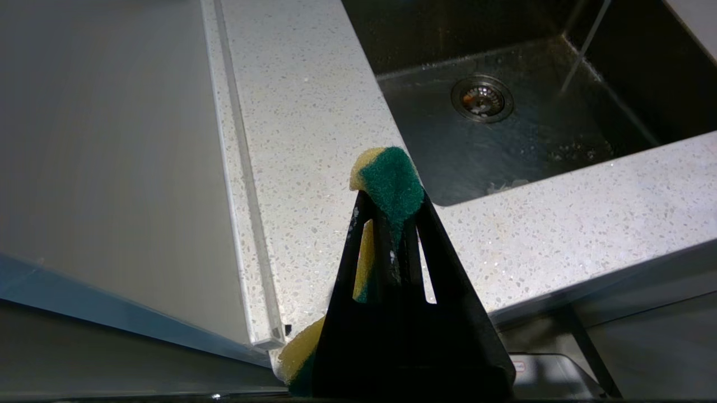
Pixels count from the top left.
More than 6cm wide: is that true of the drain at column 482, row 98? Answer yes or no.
yes
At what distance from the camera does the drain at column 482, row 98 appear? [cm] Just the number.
71.0
